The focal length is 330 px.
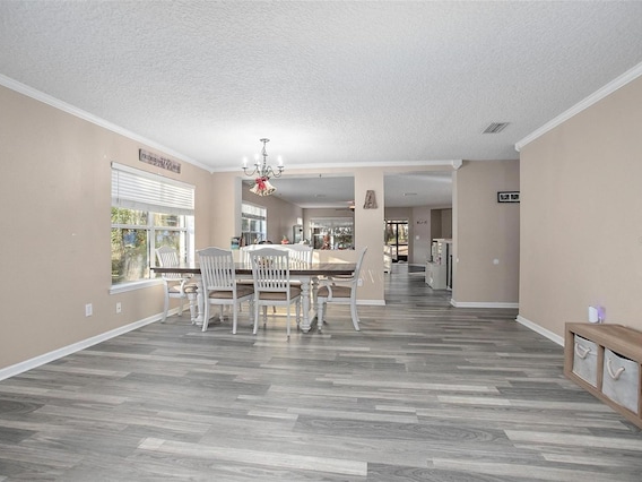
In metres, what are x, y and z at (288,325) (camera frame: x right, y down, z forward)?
(-0.37, 0.95, 3.74)

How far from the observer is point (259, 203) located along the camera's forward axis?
929 cm

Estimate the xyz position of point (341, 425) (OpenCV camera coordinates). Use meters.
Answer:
(0.13, 1.13, 2.02)

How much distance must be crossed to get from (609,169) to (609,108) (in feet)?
1.76

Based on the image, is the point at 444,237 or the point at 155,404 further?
the point at 444,237

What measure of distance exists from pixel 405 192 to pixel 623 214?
718 centimetres

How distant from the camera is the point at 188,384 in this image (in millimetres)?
2593

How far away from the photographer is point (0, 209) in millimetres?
2631

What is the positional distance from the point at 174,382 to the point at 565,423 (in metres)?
2.72

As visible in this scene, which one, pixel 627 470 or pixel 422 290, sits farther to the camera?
pixel 422 290

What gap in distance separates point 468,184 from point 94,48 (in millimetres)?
5282

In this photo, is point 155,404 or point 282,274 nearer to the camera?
point 155,404

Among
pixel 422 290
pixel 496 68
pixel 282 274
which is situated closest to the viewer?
pixel 496 68

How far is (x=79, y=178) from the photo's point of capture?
3.39 meters

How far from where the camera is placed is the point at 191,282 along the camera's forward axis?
15.5 ft

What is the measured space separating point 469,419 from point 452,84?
2559 millimetres

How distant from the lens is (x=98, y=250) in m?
3.65

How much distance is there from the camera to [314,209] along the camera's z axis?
14.8 m

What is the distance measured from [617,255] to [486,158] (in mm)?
3141

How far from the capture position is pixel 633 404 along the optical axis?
207cm

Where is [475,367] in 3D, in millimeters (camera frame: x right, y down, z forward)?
(1361, 1112, 2931)

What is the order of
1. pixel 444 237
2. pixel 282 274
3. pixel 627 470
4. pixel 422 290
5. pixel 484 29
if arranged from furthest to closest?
pixel 444 237
pixel 422 290
pixel 282 274
pixel 484 29
pixel 627 470

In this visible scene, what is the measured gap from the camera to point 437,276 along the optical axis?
756cm
